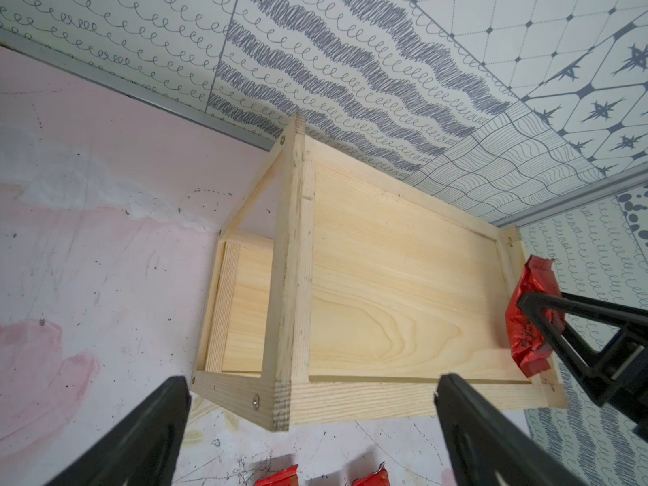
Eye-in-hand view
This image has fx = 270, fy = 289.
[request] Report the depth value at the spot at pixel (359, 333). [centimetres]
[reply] roughly 18.6 cm
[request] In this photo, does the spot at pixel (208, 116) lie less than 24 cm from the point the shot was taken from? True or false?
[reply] false
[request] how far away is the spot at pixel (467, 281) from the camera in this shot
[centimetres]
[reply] roughly 27.8 cm
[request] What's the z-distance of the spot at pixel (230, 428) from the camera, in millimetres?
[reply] roughly 308 mm
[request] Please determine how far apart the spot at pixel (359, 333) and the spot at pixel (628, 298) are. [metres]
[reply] roughly 0.723 m
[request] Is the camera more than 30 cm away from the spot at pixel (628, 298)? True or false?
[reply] true
